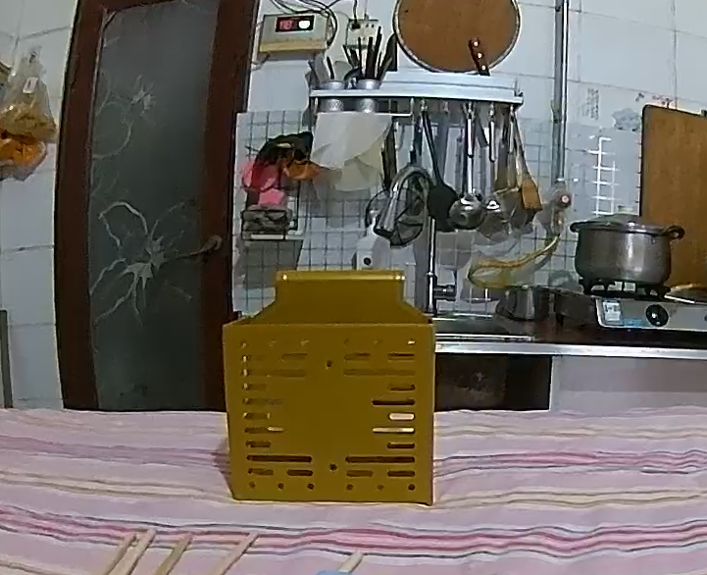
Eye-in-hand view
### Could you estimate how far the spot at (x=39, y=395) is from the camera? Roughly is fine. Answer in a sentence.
It's roughly 1.9 m from the lens.

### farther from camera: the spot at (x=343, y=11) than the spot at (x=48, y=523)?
Yes.

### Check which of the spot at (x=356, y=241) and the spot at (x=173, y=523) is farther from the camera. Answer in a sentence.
The more distant is the spot at (x=356, y=241).

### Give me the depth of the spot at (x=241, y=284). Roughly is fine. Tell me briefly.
Estimated at 1.8 m.

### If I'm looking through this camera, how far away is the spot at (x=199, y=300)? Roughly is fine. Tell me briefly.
Somewhere near 1.8 m.

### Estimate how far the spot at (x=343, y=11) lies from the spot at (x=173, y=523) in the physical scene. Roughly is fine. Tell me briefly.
Best guess: 1.7 m.

